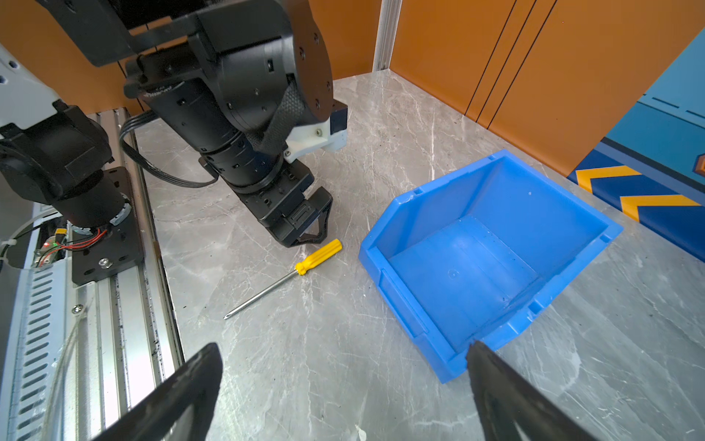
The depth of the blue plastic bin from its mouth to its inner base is 4.3 inches.
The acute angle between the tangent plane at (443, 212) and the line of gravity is 0°.
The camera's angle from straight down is 41°.
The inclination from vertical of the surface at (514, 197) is 3°.
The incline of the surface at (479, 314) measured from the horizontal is 2°.
